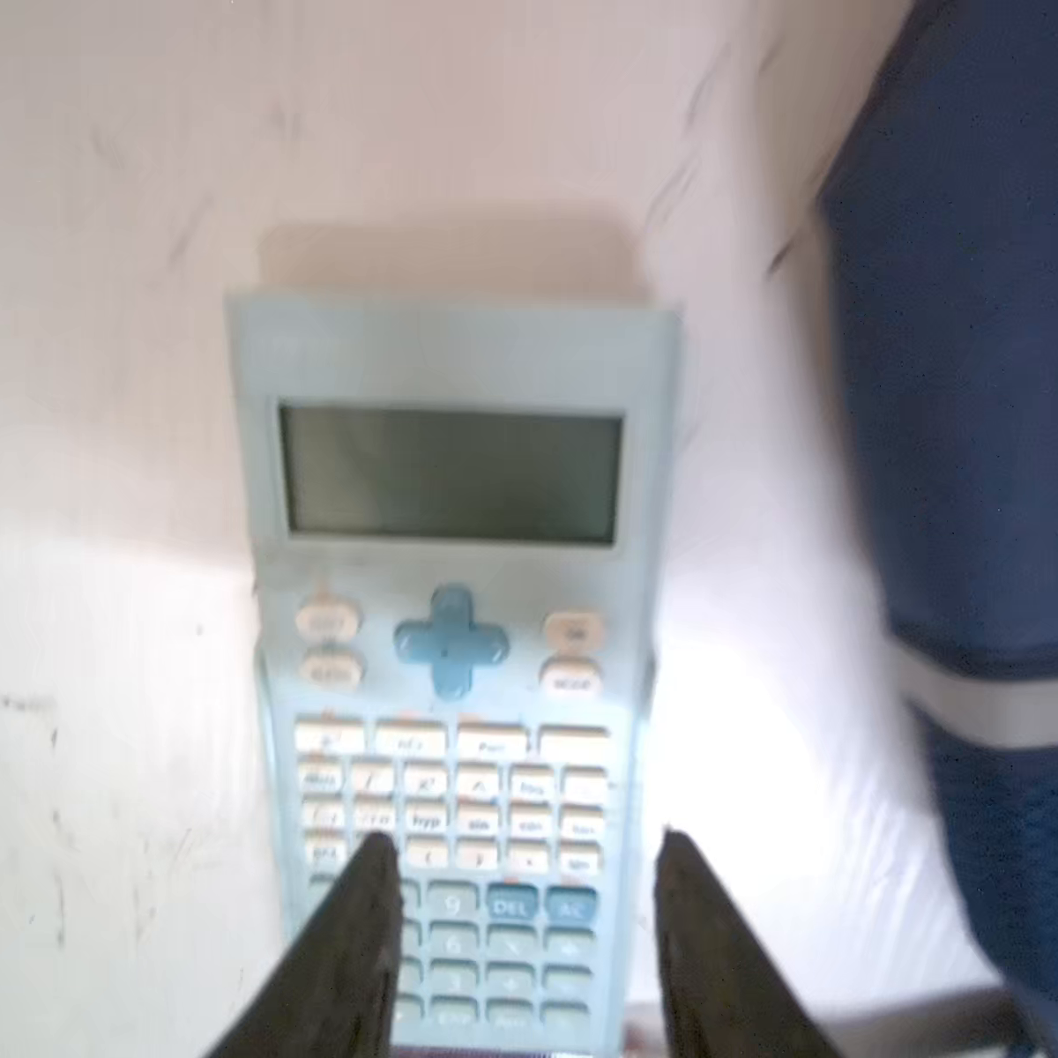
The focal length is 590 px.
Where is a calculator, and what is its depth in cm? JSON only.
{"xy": [458, 438], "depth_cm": 9.7}
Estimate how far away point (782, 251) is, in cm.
10.7
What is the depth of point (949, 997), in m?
0.162
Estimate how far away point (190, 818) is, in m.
0.139
